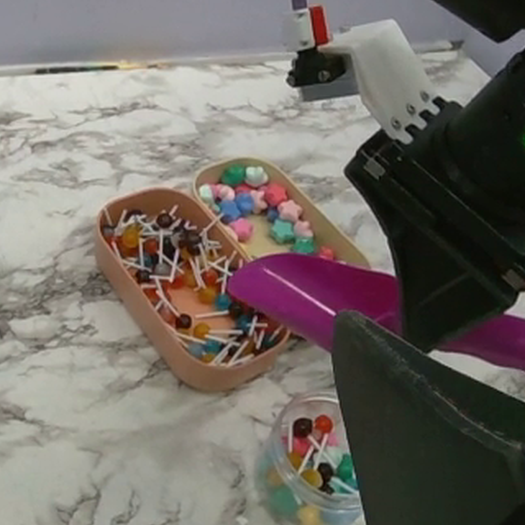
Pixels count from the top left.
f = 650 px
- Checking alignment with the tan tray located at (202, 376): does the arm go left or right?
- Right
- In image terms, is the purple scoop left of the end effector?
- No
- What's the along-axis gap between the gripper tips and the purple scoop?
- ~15.4 cm
